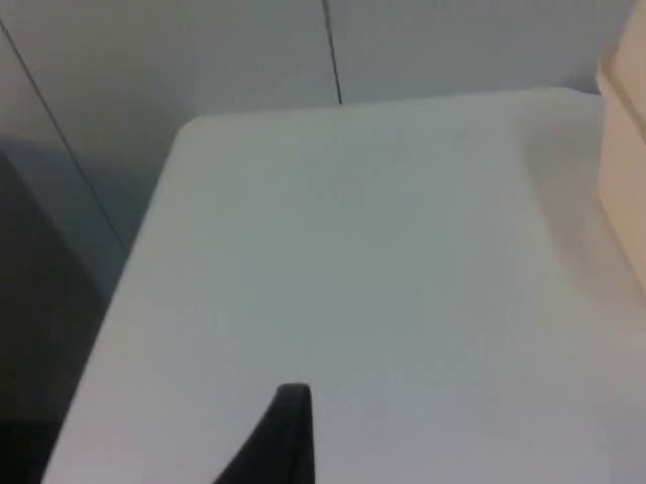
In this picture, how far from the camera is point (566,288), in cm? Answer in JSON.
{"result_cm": 53.8}

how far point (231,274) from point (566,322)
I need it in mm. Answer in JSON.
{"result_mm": 306}

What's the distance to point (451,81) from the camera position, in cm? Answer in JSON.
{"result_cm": 77.0}

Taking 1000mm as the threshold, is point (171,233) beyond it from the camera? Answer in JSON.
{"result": false}

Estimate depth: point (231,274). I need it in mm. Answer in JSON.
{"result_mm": 604}

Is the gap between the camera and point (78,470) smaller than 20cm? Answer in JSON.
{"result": false}

